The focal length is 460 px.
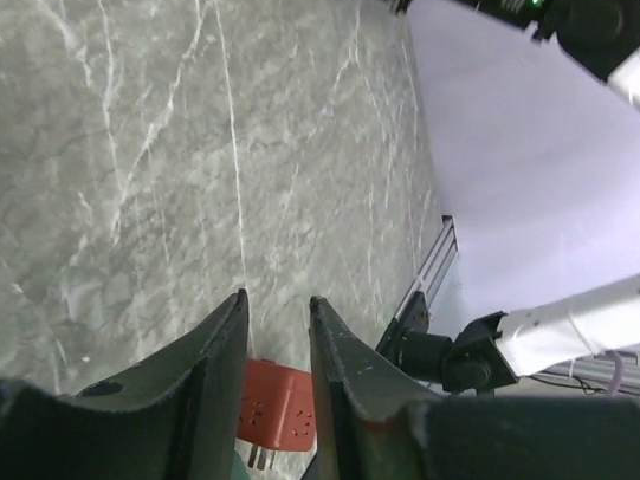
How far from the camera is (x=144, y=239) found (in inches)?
11.24

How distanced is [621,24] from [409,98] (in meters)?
0.307

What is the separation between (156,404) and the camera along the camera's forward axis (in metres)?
0.060

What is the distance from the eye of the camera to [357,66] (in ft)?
1.703

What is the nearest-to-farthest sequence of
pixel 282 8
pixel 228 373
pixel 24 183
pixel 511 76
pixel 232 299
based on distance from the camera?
pixel 228 373
pixel 232 299
pixel 24 183
pixel 282 8
pixel 511 76

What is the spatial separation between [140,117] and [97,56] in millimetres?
41

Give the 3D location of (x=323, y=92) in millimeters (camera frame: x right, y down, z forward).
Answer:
(3, -145, 460)

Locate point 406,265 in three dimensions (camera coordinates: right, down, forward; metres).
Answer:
(0.120, 0.036, 0.653)

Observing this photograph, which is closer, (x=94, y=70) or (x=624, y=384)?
(x=94, y=70)

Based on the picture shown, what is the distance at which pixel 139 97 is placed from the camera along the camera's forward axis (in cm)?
28.0

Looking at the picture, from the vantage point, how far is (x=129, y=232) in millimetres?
276

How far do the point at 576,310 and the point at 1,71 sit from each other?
51.0cm

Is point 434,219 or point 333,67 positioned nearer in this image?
point 333,67

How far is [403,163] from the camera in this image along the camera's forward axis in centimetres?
64.0

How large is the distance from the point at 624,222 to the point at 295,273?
1.757 feet

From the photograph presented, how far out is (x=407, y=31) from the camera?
64.0cm

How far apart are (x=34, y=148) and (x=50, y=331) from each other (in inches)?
3.76

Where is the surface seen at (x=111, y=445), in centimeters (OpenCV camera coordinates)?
(-2.2, 2.2, 4.7)

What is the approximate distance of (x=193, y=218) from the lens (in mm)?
319

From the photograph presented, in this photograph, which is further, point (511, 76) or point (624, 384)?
point (624, 384)

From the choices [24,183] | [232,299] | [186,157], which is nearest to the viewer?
[232,299]

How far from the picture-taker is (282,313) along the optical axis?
1.345 feet

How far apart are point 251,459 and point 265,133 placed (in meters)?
0.266
